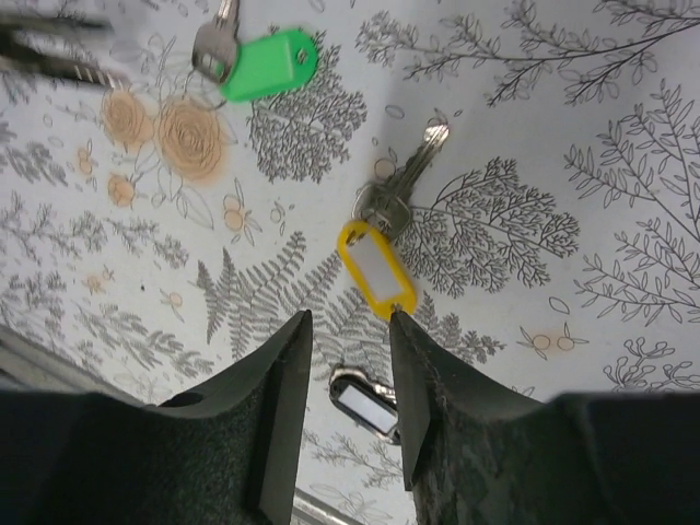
Judging by the photo, are the gripper fingertips left of the silver key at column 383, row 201 or right of it?
left

The silver key: which way does the green tag at column 276, row 65 have to move to get there, right or left?
right

in the photo, does the green tag at column 276, row 65 have to go down or up to get to the silver key?
down

Is it more than 3 centimeters in a straight line from the gripper's fingertips to the yellow key tag at column 368, row 256? (Y/N)
Y

